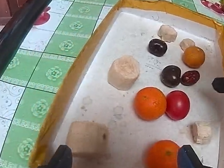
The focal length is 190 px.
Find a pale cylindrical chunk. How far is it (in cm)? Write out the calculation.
Location: (88, 139)
Endpoints: (66, 137), (108, 142)
Apparent size = √((108 − 66)² + (142 − 137)²) = 42 px
Actual size ≈ 3.7 cm
Depth = focal length × actual size / apparent size = 190 × 3.7 / 42 = 16.7 cm
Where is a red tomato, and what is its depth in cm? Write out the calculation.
Location: (178, 105)
Endpoints: (177, 120), (178, 90)
Apparent size = √((178 − 177)² + (120 − 90)²) = 30 px
Actual size ≈ 3.3 cm
Depth = focal length × actual size / apparent size = 190 × 3.3 / 30 = 20.9 cm
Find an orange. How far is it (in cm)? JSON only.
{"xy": [150, 103], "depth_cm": 19.1}
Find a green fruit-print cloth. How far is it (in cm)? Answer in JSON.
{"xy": [71, 27], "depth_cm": 27.3}
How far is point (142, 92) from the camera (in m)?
0.195
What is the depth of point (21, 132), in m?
0.178
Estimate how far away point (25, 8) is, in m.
0.283
